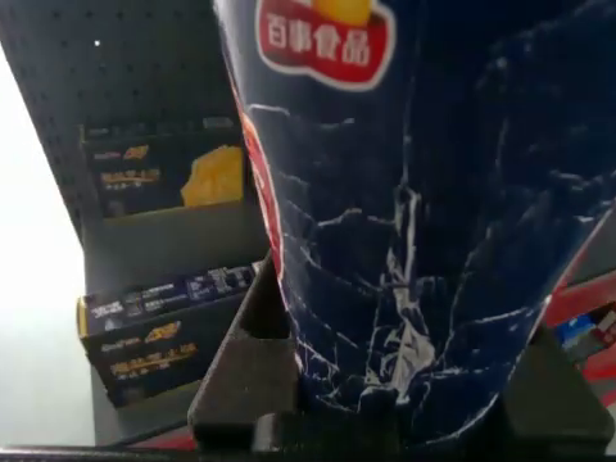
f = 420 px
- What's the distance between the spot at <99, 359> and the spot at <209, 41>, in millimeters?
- Best guess: 299 mm.
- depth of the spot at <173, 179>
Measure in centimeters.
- Close to 46.4 cm.
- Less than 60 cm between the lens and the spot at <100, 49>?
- Yes.
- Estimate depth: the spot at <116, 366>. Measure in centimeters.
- I'd say 29.6 cm.
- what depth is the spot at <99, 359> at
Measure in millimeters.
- Roughly 286 mm from the viewpoint.
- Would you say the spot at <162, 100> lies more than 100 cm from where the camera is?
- No.
